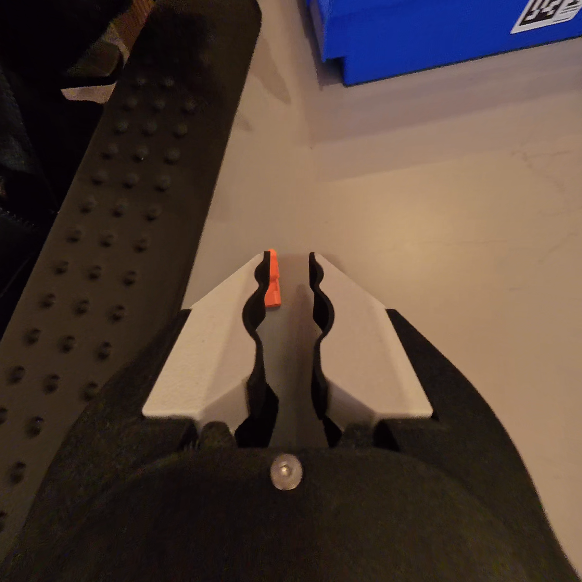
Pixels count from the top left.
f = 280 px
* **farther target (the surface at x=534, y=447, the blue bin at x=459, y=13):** blue bin at x=459, y=13
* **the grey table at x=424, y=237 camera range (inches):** 6.8
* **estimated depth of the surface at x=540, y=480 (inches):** 5.4
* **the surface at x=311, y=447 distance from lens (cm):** 15.1
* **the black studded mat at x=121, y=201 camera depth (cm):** 17.9
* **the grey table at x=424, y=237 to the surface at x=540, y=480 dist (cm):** 13.5
